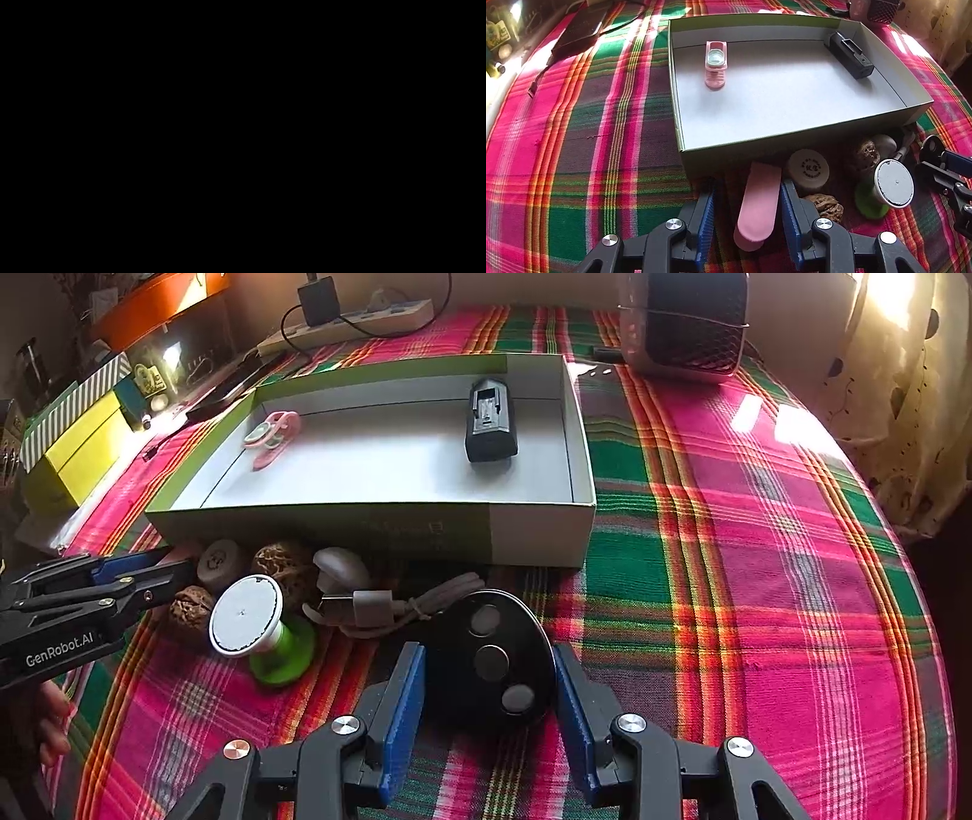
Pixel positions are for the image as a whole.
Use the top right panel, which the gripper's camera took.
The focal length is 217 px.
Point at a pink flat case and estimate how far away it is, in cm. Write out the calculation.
Location: (758, 205)
Edge pixels: (741, 203), (776, 212)
Size in the image = sqrt((776 - 741)**2 + (212 - 203)**2) = 36 px
Physical size ~ 1.8 cm
Distance = focal length * physical size / size in the image = 217 * 1.8 / 36 = 10.9 cm
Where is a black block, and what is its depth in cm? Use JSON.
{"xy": [849, 54], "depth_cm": 20.9}
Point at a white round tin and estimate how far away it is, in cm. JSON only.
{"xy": [809, 170], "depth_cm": 12.2}
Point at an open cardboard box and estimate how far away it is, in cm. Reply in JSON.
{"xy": [783, 141], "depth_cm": 11.8}
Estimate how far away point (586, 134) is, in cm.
13.6
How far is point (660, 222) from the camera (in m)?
0.11
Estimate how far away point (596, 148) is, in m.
0.13
